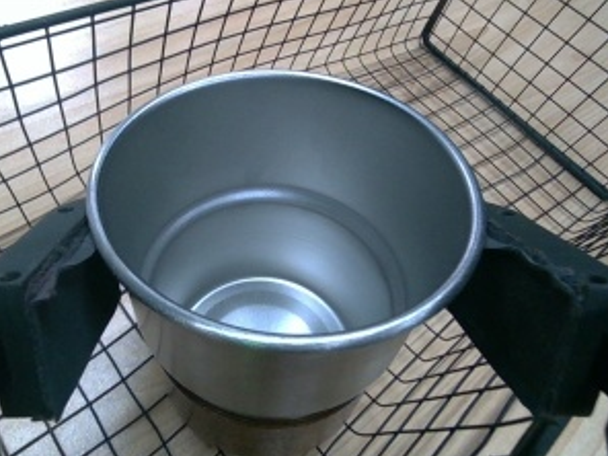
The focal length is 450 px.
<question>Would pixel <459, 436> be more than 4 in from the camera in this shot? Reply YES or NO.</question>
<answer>YES</answer>
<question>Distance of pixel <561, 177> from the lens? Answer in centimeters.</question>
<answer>25.9 cm</answer>
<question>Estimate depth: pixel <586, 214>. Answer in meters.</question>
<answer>0.247 m</answer>
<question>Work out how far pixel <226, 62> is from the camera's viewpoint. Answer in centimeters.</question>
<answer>24.3 cm</answer>
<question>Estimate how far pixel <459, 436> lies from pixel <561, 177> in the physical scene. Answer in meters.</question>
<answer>0.161 m</answer>
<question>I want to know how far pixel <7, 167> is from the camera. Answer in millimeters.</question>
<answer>176 mm</answer>
